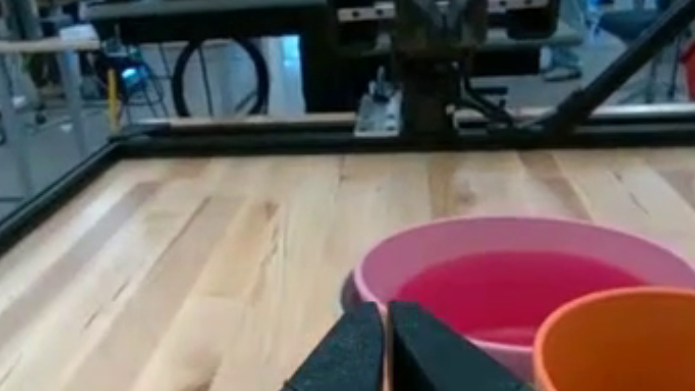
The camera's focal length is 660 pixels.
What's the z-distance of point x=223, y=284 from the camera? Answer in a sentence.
The depth is 48.7 cm.

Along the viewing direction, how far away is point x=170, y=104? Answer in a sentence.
Point x=170, y=104 sits about 196.0 cm away.

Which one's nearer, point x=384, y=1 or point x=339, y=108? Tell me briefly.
Looks like point x=384, y=1.

